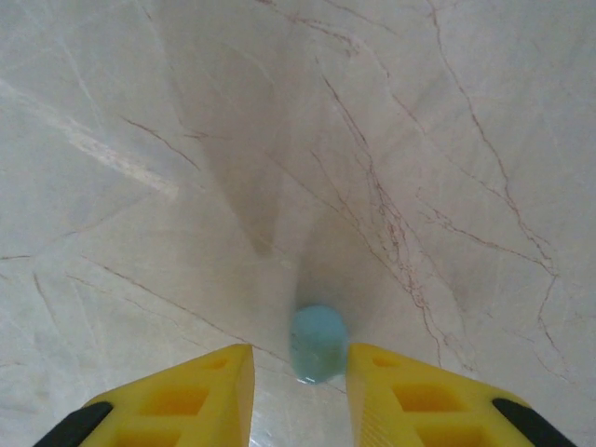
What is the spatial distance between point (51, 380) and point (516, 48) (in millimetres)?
149

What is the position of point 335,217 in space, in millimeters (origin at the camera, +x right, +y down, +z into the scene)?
(10, -2, 90)

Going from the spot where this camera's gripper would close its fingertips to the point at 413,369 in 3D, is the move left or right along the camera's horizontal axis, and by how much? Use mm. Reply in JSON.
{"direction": "right", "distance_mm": 23}

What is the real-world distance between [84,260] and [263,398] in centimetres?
6.8

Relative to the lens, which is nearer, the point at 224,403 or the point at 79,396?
the point at 224,403

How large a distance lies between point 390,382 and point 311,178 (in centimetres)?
4.6

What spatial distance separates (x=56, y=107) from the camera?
0.076 meters

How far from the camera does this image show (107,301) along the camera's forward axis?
9.8 cm

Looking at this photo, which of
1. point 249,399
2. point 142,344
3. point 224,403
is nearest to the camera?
point 224,403

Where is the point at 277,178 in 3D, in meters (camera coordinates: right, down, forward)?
(-0.004, -0.011, 0.084)

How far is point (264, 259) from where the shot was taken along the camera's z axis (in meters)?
0.094

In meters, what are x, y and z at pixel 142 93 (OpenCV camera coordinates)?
(-0.031, -0.027, 0.075)

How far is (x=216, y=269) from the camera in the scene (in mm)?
95

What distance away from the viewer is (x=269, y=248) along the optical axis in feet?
0.304

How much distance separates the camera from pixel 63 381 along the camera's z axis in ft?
0.361

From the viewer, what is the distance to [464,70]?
0.076 metres

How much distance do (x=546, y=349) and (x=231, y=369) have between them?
0.099m

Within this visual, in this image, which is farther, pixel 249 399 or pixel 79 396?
pixel 79 396

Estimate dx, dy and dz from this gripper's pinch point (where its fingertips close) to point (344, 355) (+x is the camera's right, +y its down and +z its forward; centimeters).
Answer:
(1.3, 0.2, 1.0)

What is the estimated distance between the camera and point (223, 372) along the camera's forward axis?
0.244 feet

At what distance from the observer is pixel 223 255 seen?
93 mm

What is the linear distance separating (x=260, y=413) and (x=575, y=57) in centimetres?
12.7

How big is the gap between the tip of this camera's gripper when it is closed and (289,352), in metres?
0.016

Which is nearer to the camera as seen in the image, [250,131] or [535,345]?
[250,131]

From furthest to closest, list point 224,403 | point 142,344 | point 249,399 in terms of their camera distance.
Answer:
point 142,344
point 249,399
point 224,403

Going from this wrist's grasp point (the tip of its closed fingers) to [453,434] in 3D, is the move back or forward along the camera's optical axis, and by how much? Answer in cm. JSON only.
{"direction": "back", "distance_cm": 3.5}

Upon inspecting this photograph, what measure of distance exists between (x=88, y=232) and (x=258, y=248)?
0.136 ft
